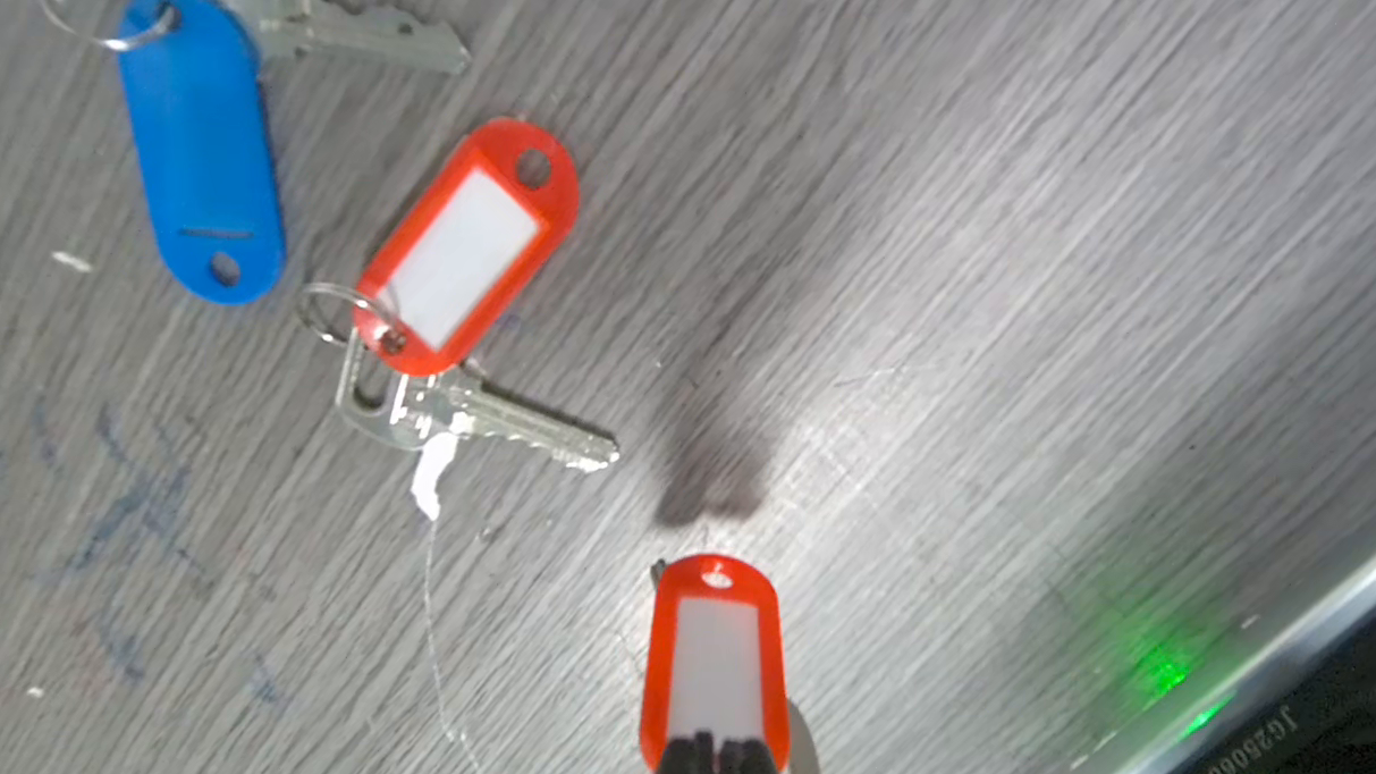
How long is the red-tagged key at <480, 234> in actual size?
0.049 m
